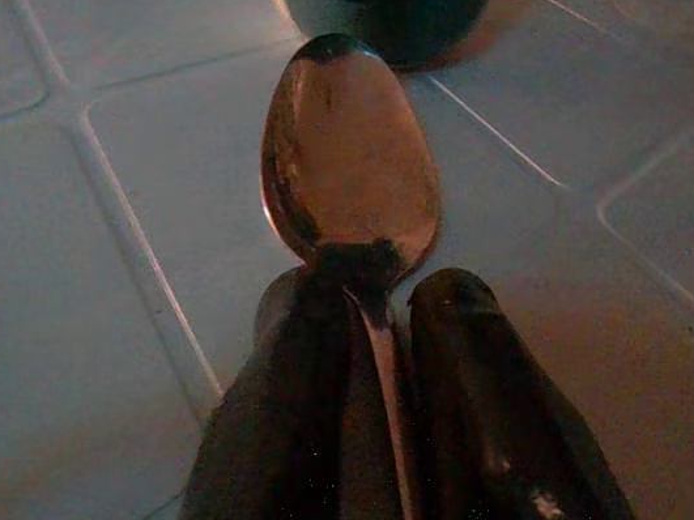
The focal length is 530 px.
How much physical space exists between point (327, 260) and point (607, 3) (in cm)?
18.3

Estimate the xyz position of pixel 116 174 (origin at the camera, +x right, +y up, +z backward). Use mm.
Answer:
(-53, 20, -120)

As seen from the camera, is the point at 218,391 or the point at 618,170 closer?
the point at 218,391

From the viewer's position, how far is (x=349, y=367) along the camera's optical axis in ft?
0.261

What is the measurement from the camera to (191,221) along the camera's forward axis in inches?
4.51

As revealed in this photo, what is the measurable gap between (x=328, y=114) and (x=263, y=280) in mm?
49

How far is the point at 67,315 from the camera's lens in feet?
0.324

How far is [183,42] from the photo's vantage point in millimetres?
153

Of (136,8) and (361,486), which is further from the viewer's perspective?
(136,8)

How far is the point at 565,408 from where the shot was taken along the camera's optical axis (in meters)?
0.066

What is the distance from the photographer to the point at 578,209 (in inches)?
5.31

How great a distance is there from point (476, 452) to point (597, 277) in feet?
0.256

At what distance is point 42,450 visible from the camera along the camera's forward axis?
0.277 feet

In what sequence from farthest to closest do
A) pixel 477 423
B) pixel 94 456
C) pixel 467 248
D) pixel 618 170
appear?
1. pixel 618 170
2. pixel 467 248
3. pixel 94 456
4. pixel 477 423

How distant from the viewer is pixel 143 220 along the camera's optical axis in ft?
0.374

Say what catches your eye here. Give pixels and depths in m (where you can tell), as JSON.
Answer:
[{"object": "mug", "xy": [400, 3]}, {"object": "spoon", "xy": [349, 166], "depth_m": 0.126}]

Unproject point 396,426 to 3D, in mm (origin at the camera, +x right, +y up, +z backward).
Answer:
(8, -27, -87)

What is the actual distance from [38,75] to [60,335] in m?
0.080
